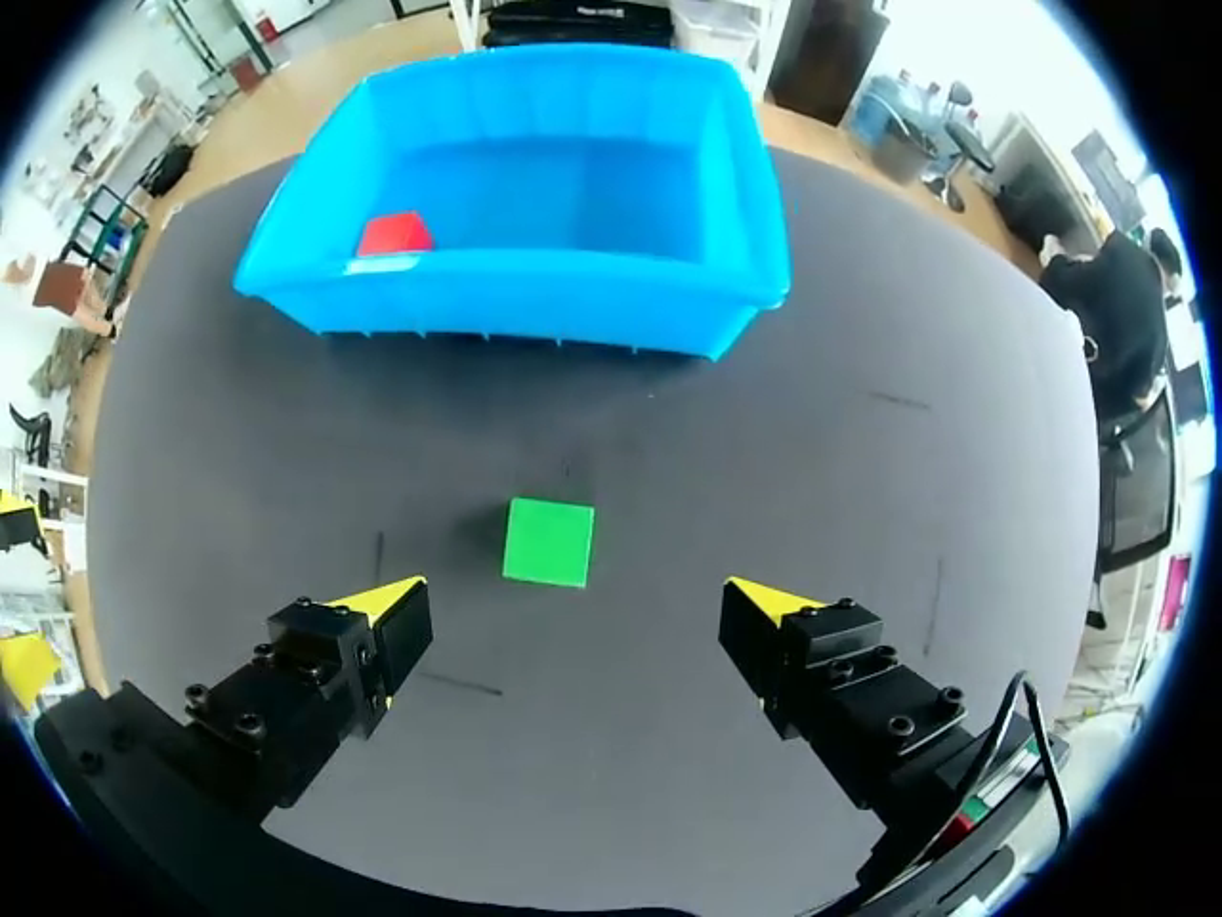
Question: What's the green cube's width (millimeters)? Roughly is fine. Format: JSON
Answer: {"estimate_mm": 31}

